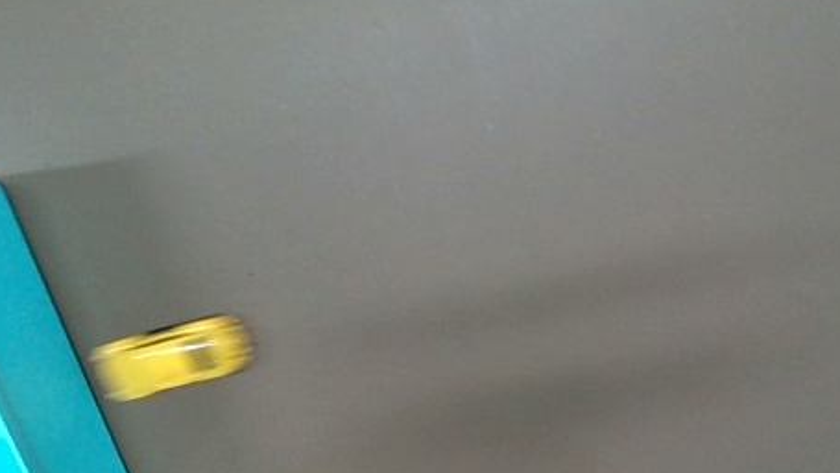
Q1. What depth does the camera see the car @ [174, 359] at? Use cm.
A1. That's 54.5 cm.

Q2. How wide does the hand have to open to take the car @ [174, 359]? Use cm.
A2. About 4.5 cm, judging by the image.

